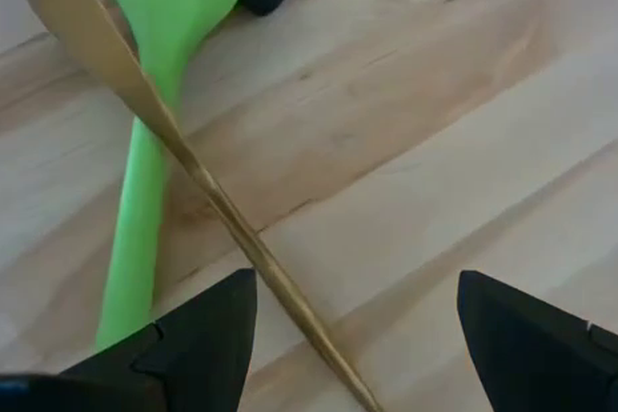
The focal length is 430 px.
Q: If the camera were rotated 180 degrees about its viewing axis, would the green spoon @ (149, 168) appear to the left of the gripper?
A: No.
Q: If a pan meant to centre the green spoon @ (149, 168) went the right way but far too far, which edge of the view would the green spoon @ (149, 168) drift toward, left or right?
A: Right.
